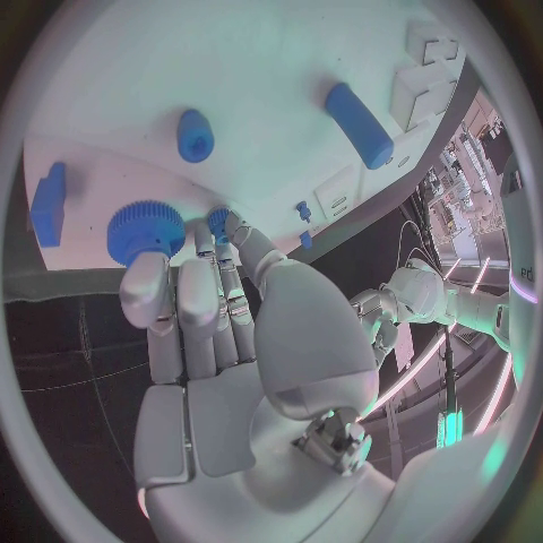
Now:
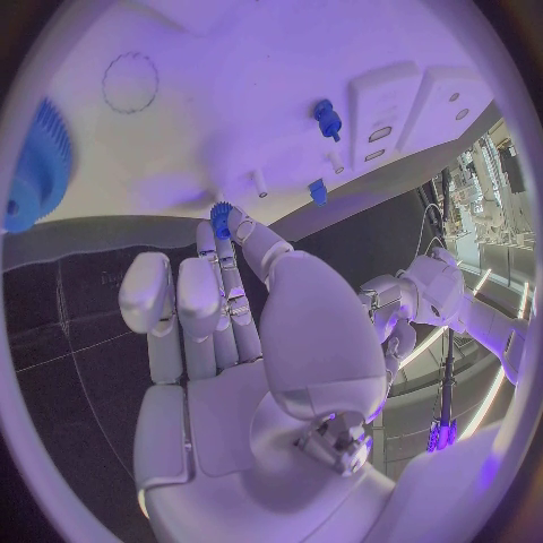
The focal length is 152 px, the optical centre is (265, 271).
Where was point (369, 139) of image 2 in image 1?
[332, 207]
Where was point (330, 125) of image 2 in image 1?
[304, 214]
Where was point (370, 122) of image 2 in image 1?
[329, 201]
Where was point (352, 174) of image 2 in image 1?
[327, 223]
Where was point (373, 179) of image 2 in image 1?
[346, 220]
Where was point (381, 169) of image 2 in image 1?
[350, 213]
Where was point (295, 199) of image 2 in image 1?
[288, 246]
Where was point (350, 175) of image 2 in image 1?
[326, 224]
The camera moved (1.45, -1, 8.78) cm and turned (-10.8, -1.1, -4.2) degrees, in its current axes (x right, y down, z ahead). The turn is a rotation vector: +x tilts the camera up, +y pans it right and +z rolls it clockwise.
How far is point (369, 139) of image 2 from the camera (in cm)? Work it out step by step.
Same point in image 1: (332, 207)
Lens distortion: too large to triangulate
Depth: about 9.9 cm
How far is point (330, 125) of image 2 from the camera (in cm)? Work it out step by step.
Same point in image 1: (304, 214)
Lens distortion: too large to triangulate
Depth: about 7.2 cm
